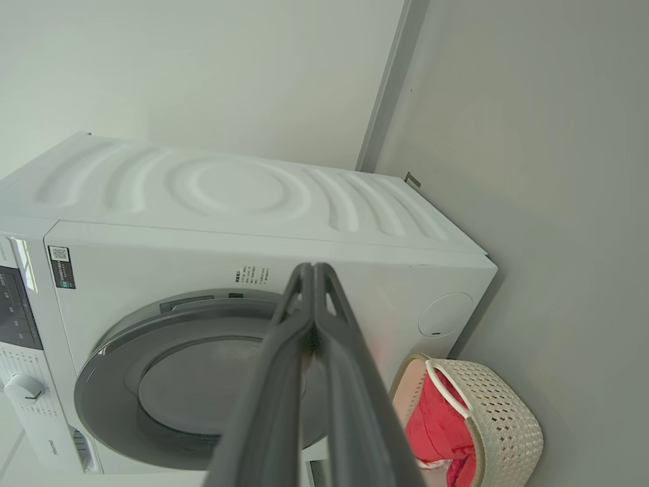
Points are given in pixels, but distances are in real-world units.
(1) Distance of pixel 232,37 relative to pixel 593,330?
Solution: Estimated: 37.4 in.
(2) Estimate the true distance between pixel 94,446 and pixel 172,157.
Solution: 24.2 in
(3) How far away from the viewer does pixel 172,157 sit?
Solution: Roughly 27.8 in from the viewpoint.
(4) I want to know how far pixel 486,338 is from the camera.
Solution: It's roughly 23.8 in from the lens.
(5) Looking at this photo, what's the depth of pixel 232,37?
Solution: Maybe 33.4 in.
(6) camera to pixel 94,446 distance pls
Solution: Roughly 23.1 in.
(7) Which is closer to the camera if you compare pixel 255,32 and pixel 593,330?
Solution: Looks like pixel 593,330.
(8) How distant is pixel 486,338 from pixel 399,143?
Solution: Approximately 25.8 in.
